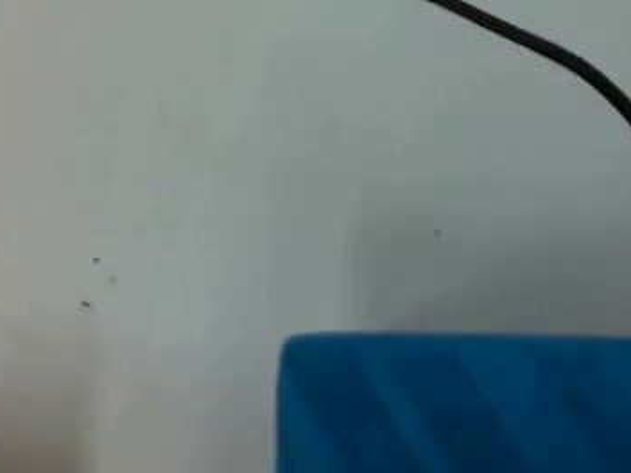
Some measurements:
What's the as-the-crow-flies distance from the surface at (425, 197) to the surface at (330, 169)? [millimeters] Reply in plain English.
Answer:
In the real scene, the surface at (425, 197) and the surface at (330, 169) are separated by 16 mm, point to point.
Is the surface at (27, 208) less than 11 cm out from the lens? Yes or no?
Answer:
No
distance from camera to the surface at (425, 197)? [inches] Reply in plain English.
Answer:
Along the camera's viewing axis, the surface at (425, 197) is 7 in out.
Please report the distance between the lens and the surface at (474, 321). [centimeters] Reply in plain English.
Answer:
The surface at (474, 321) appears at a camera distance of 16 cm.
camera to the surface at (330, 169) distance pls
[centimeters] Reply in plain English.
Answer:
The range from the camera to the surface at (330, 169) is 17 cm.
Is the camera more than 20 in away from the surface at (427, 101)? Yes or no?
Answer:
No
